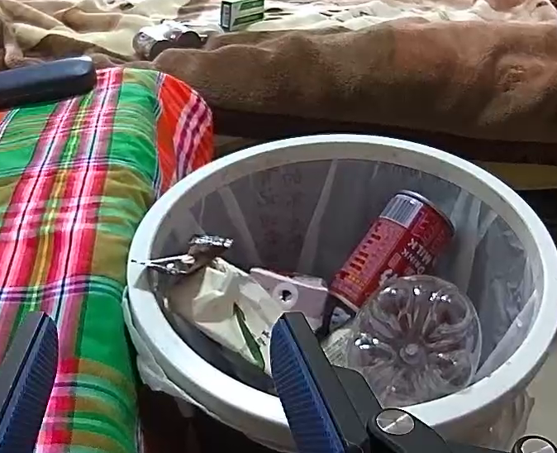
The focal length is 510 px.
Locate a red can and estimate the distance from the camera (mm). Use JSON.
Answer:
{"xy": [398, 243], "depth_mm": 318}

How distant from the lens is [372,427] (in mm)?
79

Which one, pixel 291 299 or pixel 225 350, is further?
pixel 291 299

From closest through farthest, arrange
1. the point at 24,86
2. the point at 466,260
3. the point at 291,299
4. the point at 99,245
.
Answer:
the point at 99,245 → the point at 291,299 → the point at 466,260 → the point at 24,86

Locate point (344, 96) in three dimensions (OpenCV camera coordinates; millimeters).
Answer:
(96, -178, 694)

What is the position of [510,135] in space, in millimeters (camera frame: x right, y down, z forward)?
(372, -133, 739)

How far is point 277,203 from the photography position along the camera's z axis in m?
0.38

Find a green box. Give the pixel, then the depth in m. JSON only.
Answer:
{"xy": [243, 11], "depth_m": 0.891}

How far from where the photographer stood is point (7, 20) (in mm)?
959

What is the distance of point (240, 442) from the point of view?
0.739 ft

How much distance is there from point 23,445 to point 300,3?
1132 millimetres

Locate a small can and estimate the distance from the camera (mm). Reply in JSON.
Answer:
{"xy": [167, 38], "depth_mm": 809}

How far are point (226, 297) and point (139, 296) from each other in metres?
0.05

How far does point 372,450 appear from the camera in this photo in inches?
3.03

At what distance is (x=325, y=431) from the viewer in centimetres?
7.9

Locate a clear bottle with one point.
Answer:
(415, 334)

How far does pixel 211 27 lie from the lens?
87.6cm

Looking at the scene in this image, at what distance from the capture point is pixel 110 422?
0.622 feet

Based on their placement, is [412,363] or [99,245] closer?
[412,363]

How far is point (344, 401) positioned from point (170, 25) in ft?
2.91

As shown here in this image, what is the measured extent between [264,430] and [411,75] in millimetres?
624
